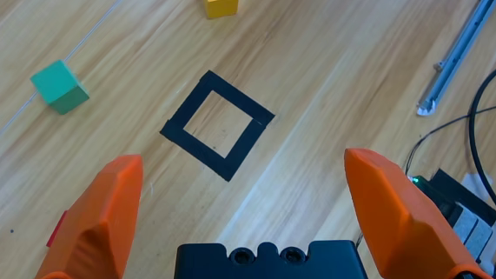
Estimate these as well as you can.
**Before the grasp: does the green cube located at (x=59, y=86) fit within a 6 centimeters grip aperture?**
yes

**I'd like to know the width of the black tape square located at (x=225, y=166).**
Close to 10.1 centimeters.

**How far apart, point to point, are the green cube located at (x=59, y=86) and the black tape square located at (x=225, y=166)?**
My estimate is 20.9 centimeters.

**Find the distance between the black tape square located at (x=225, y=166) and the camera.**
Looks like 40.9 centimeters.

